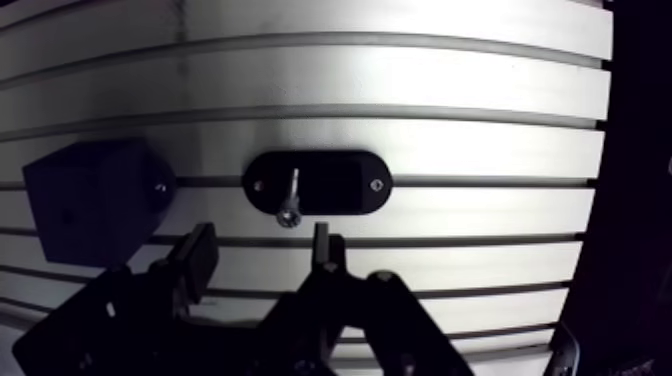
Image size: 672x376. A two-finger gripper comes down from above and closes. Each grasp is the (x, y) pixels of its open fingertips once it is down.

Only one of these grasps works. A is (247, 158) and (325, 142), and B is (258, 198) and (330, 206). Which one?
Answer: B

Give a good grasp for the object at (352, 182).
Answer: [[252, 214], [336, 221]]

